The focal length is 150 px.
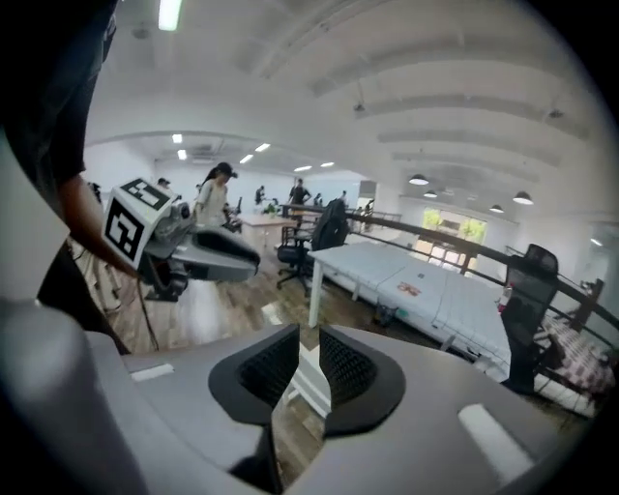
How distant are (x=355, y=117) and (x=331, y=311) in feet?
15.231

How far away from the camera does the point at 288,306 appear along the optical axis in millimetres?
1489

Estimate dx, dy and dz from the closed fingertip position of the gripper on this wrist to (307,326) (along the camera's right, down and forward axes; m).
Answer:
(-0.015, 0.646, 1.156)

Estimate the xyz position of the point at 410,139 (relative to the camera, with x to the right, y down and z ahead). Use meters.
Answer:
(2.943, -3.239, 3.139)

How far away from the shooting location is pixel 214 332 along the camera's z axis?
1.045m

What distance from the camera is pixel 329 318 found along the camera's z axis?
139.1 cm

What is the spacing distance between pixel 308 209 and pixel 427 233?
1.735 meters

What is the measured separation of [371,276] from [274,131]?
2.840 metres

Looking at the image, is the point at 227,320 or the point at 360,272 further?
the point at 227,320

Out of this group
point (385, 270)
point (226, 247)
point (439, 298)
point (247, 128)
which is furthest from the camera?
point (247, 128)

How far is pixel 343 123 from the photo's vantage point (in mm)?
2970

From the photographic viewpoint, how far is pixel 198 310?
1.218 metres

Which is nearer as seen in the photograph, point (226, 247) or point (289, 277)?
point (226, 247)

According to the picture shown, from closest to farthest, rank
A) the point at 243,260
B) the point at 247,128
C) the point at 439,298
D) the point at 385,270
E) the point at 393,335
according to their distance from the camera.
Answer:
the point at 243,260
the point at 439,298
the point at 385,270
the point at 393,335
the point at 247,128

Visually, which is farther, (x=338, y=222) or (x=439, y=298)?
(x=338, y=222)

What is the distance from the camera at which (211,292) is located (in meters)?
1.515

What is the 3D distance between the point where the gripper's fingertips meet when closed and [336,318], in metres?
1.462

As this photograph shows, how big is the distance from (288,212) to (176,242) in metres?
2.836

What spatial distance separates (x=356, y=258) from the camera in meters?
1.002

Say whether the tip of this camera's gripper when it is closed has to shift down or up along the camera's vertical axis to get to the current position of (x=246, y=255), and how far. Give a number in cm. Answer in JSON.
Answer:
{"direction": "up", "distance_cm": 4.6}

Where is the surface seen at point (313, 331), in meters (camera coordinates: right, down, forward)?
(0.039, 0.724, 1.218)

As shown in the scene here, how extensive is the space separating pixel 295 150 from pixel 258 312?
2895mm

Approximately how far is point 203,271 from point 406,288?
2.697 ft

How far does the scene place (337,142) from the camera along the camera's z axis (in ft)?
10.106

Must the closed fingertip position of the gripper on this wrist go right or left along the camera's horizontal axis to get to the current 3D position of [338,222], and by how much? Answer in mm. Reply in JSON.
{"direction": "right", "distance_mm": 326}

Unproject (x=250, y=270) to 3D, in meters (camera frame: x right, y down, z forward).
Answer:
(-0.070, 0.023, 0.163)

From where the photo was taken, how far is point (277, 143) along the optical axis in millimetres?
2283
